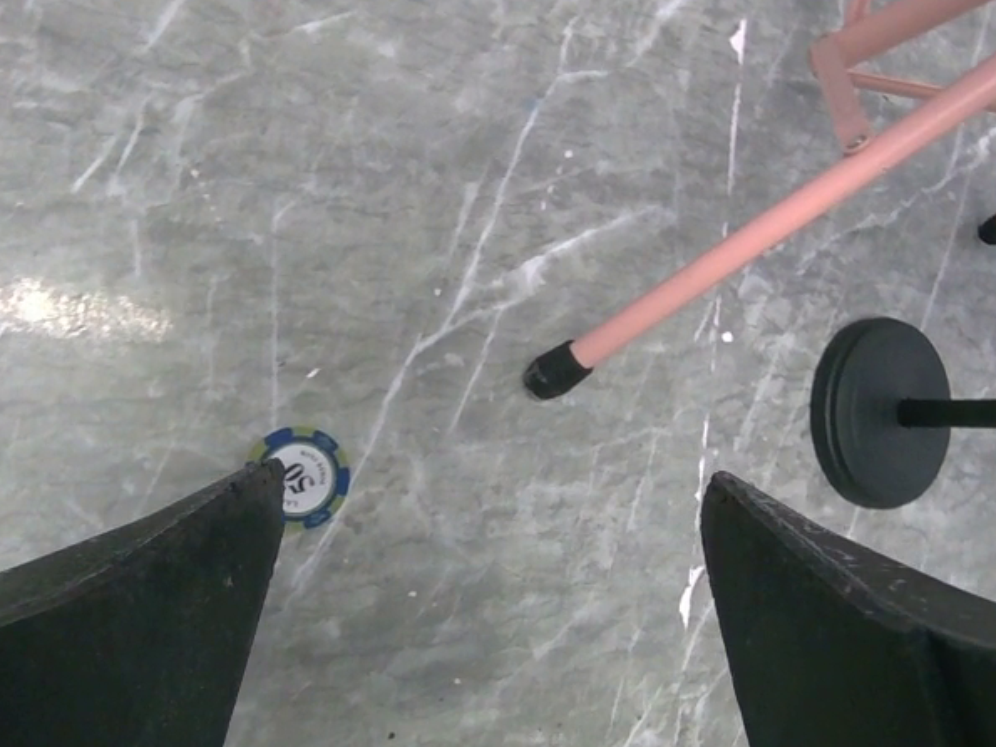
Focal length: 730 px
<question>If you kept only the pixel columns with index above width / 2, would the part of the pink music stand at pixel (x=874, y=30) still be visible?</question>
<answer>Yes.</answer>
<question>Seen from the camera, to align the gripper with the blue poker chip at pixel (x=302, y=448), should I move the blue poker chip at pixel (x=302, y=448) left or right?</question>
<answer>Right.</answer>
